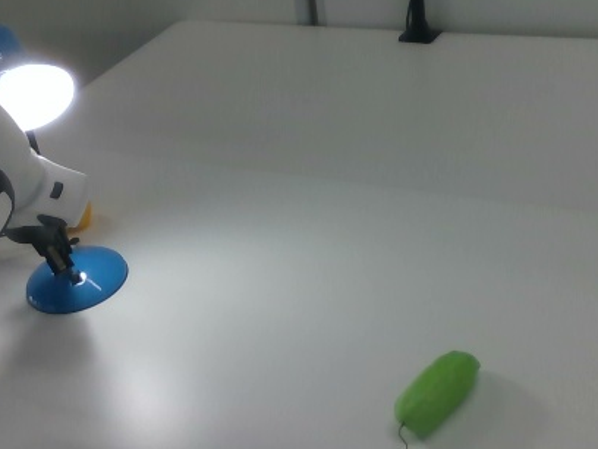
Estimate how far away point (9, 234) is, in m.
1.07
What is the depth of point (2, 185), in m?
0.93
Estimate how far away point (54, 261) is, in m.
1.13
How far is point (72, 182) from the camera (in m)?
1.03
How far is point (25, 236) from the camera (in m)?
1.07
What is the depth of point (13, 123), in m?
0.94
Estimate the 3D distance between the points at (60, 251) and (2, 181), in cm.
26.0
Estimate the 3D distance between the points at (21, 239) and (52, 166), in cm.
10.7
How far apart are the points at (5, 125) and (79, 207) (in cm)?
14.4
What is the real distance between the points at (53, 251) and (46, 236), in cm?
3.2
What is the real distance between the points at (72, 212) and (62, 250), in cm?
16.5
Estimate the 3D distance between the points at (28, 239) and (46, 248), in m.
0.03
